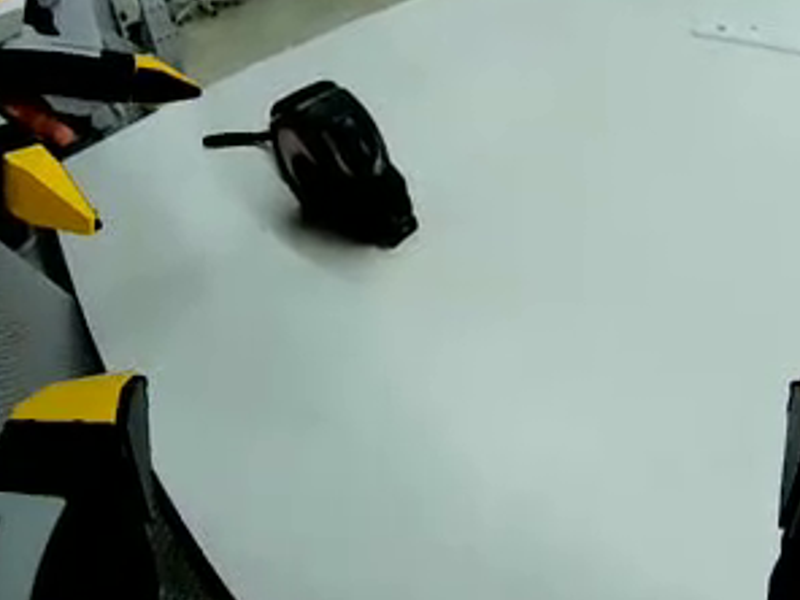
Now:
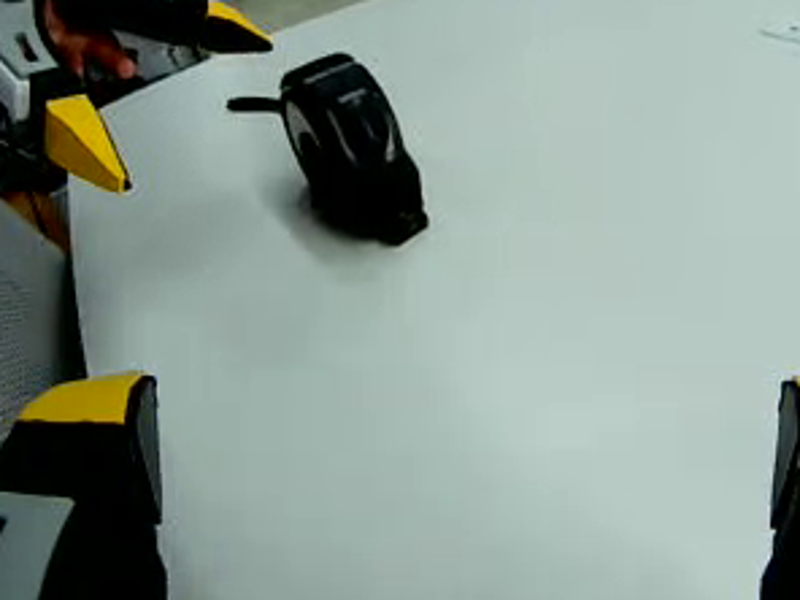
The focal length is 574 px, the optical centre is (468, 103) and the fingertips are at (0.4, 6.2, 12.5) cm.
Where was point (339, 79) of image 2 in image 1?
[328, 103]
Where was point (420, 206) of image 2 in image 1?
[409, 210]
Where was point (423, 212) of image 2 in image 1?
[413, 215]
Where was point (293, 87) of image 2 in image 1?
[283, 115]
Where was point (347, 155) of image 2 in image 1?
[343, 170]
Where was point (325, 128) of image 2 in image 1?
[321, 147]
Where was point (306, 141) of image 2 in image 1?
[300, 162]
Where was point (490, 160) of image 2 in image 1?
[464, 169]
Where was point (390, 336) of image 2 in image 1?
[386, 343]
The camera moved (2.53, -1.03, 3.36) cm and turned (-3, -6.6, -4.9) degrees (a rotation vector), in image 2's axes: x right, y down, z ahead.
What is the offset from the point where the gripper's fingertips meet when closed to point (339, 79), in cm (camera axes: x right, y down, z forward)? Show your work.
Match in image 1: (328, 103)
Lens distortion: small
With the camera's turn undone = (328, 103) rotated by (3, 6.6, 4.9) degrees = (398, 64)
Parallax in x = 398 - 339 = 59 px
Pixels from centre = 398 - 468 = -70 px
Depth = (focal length · move right - pixels from centre · move ahead) / parallax = (574 · 2.53 - (-70) · 3.36) / 59 = (1452.22 - (-235.2)) / 59 = 1687.42 / 59 = 28.6 cm
Right of the camera = (x - centre x) · depth / focal length = (339 - 468) · 28.6 / 574 = -6.4 cm
Down from the camera = (y - centre y) · depth / focal length = (79 - 103) · 28.6 / 574 = -1.2 cm
From the fingertips = (right, down, depth) - fingertips = (-6.4, -1.2, 28.6) - (0.4, 6.2, 12.5) = (-6.8, -7.4, 16.1) cm
Between the fingers? no
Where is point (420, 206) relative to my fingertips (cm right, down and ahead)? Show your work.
Match in image 1: (409, 210)
Lens distortion: small
With the camera's turn undone = (409, 210) rotated by (3, 6.6, 4.9) degrees = (468, 176)
Parallax in x = 468 - 420 = 48 px
Pixels from centre = 468 - 468 = 0 px
Depth = (focal length · move right - pixels from centre · move ahead) / parallax = (574 · 2.53 - 0 · 3.36) / 48 = (1452.22 - 0) / 48 = 1452.22 / 48 = 30.3 cm
Right of the camera = (x - centre x) · depth / focal length = (420 - 468) · 30.3 / 574 = -2.5 cm
Down from the camera = (y - centre y) · depth / focal length = (206 - 103) · 30.3 / 574 = 5.4 cm
From the fingertips = (right, down, depth) - fingertips = (-2.5, 5.4, 30.3) - (0.4, 6.2, 12.5) = (-2.9, -0.8, 17.8) cm
Between the fingers? no
